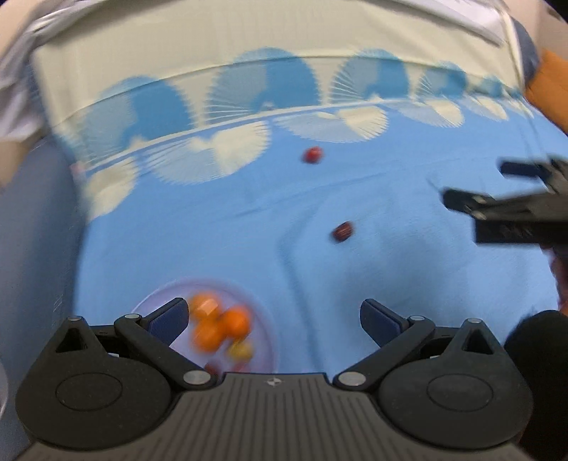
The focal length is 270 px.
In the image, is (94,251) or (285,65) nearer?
(94,251)

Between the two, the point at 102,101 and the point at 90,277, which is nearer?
the point at 90,277

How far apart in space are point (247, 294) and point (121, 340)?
24.9cm

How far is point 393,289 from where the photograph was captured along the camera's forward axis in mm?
303

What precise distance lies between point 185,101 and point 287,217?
0.34 metres

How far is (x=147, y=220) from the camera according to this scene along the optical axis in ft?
1.39

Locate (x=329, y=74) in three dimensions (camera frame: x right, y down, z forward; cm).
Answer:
(12.7, -39.0, 53.9)

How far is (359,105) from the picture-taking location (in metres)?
0.60

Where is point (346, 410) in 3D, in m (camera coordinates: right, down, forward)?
(0.016, 0.039, 0.048)

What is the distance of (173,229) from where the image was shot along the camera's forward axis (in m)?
0.41

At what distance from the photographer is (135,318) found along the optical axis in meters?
0.09

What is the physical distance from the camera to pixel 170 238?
1.293 ft

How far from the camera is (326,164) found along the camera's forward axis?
464 mm

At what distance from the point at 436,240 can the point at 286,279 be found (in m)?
0.23

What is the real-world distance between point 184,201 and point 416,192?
0.41 meters

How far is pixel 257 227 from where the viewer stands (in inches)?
15.38

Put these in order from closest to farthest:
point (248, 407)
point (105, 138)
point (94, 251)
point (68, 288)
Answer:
point (248, 407), point (68, 288), point (94, 251), point (105, 138)

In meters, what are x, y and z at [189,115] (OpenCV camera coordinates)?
(-0.187, -0.261, 0.503)

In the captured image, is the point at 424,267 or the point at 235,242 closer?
the point at 424,267

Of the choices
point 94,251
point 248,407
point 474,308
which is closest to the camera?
point 248,407

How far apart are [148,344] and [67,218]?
0.46m

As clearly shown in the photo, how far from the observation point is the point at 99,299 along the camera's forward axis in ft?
1.06

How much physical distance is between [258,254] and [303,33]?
19.55 inches
